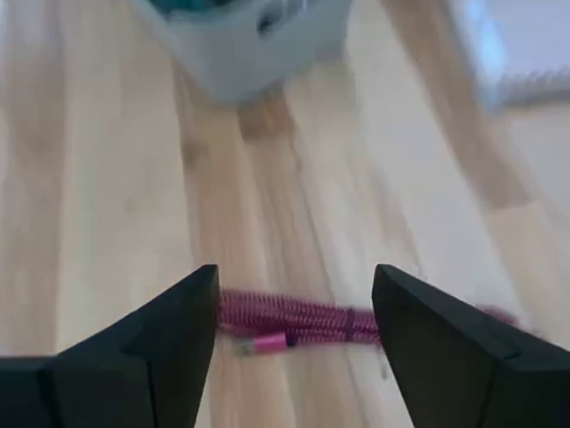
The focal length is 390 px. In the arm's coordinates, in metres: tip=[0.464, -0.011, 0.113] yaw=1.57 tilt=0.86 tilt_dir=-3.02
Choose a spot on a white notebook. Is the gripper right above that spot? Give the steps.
White notebook: at (550, 48)
Going straight down, the gripper lands at: (310, 350)
Offset right in the image ≈ 0.179 m
Offset up in the image ≈ 0.196 m
Image right, in the arm's axes = (cos(yaw), sin(yaw)) = (cos(1.57), sin(1.57)) = (0.001, 1.000)
Image up, in the arm's axes = (-sin(yaw), cos(yaw)) = (-1.000, 0.001)
Move = offset right × image right + offset up × image up = 0.179 × (0.001, 1.000) + 0.196 × (-1.000, 0.001) = (-0.196, 0.179) m
New position = tip + move = (0.464, -0.011) + (-0.196, 0.179) = (0.268, 0.168) m
Length of the move = √((-0.196)² + 0.179²) = 0.265 m
Lined up (within 0.02 m)? 0.265 ≥ 0.02, so no
